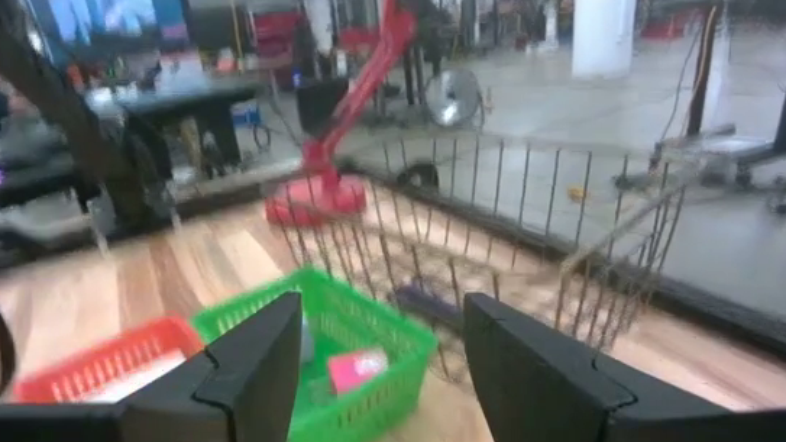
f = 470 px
- You're looking through the wrist camera. How would you move to aim straight at the orange basket seen at (97,368)? Report lengths in centimeters.
= 18.1 to the left and 15.2 down
- Sideways distance, fingertips to the green basket seen at (339,422)? Report lengths in centimeters.
= 1.0 to the left
- How much does the wrist need to advance for the fingertips to be even with the orange basket seen at (97,368)? Report lengths in centimeters. Digits only.
= 17.9
- How far ahead of the fingertips is the green basket seen at (339,422), measured along the gripper's pointing direction? Report lengths in centimeters. Digits only.
= 11.8
